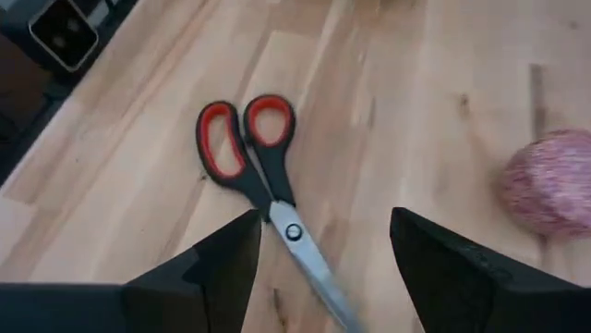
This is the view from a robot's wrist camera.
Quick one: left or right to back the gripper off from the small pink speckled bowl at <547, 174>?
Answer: left
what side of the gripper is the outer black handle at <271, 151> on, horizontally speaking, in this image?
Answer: left
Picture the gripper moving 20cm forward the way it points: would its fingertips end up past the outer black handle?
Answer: yes
